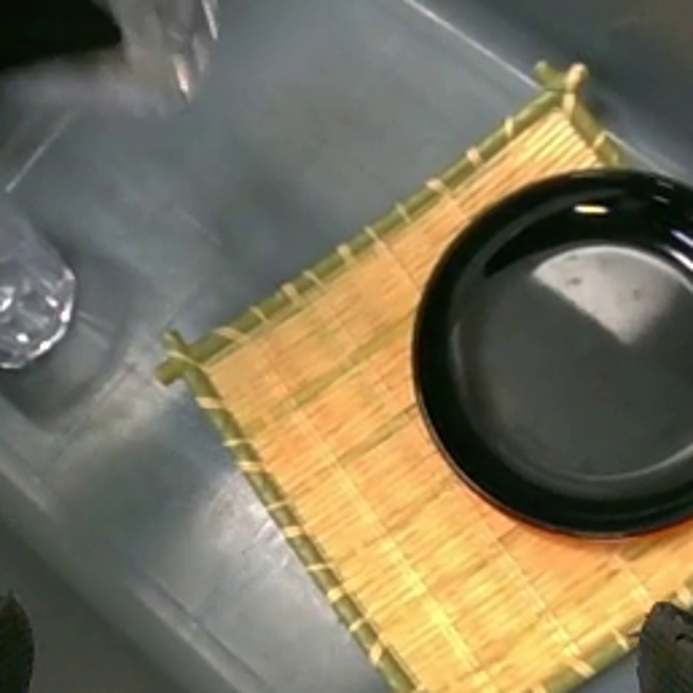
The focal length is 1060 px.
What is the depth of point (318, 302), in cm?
46.8
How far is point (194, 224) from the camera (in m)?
0.487
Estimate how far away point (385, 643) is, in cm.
43.9
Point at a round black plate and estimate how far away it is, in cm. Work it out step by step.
Pixel: (603, 320)
Edges: (524, 189), (687, 516)
Size in pixels = √((687 - 524)² + (516 - 189)²) = 365 px
Actual size ≈ 15.0 cm
Depth = focal length × actual size / size in pixels = 1060 × 15.0 / 365 = 43.6 cm
